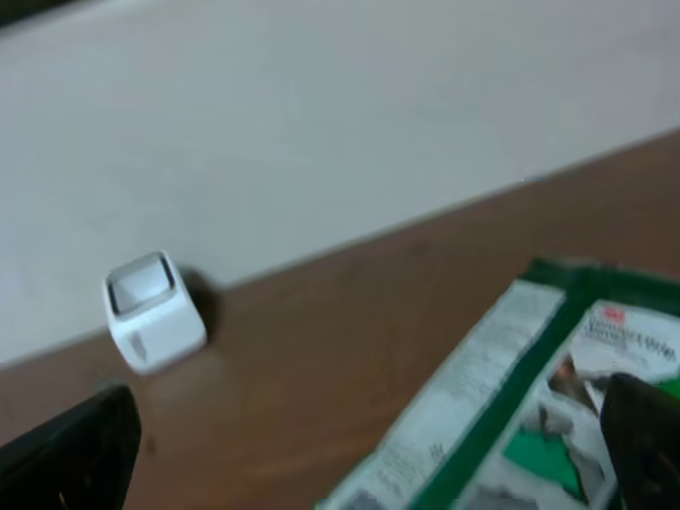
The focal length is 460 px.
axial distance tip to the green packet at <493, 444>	4.8 inches
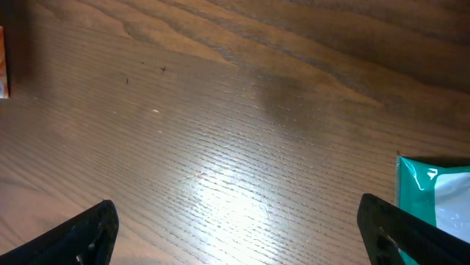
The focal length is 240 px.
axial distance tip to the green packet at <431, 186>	1.8 inches
